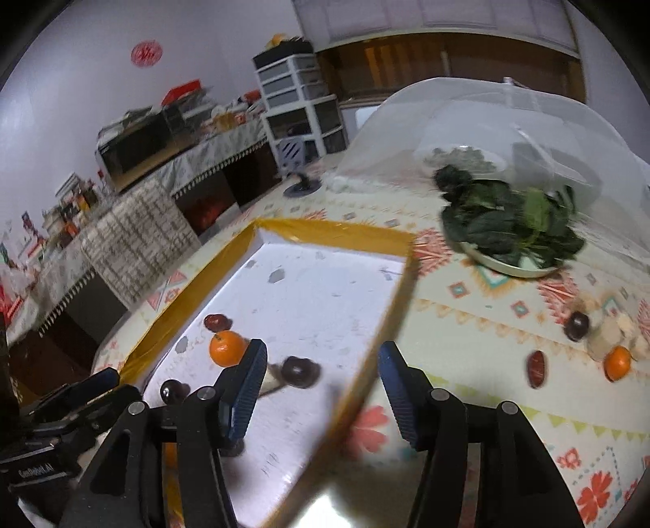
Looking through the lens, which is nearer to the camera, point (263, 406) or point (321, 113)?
point (263, 406)

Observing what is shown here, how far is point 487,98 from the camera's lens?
282mm

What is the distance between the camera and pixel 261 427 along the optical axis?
17.6 cm

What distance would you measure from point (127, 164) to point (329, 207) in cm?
113.2

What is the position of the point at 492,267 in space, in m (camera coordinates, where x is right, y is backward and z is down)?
(0.186, -0.224, -0.015)

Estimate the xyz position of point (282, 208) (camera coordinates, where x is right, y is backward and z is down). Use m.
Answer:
(-0.073, -0.455, -0.137)

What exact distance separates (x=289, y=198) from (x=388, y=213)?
220mm

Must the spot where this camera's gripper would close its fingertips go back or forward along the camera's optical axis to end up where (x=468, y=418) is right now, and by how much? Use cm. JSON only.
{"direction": "back", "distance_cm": 6.6}

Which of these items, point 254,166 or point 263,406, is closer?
point 263,406

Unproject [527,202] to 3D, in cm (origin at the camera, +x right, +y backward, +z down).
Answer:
(22.8, -19.5, -8.6)

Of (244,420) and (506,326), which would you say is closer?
(244,420)

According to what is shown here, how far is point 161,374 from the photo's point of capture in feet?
0.776

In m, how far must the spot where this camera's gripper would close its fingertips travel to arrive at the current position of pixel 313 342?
0.100

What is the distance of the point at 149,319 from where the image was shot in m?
0.321

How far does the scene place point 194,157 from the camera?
1076 millimetres

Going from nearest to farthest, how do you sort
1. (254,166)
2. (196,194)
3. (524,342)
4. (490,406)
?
(490,406) < (524,342) < (196,194) < (254,166)

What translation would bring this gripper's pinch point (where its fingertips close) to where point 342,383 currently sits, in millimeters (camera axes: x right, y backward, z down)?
(16, -61, 47)

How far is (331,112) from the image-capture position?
1242mm

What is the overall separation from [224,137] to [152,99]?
2.300ft

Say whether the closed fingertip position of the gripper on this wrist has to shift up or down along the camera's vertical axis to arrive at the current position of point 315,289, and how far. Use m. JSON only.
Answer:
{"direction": "up", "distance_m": 0.027}

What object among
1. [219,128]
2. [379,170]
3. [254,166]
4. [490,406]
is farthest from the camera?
[254,166]

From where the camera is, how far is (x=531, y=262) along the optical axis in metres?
0.206

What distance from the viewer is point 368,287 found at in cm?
25.8

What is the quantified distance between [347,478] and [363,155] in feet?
1.560

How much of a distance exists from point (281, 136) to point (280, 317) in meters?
1.477

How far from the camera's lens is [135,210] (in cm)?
70.5

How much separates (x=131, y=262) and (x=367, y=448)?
941 millimetres
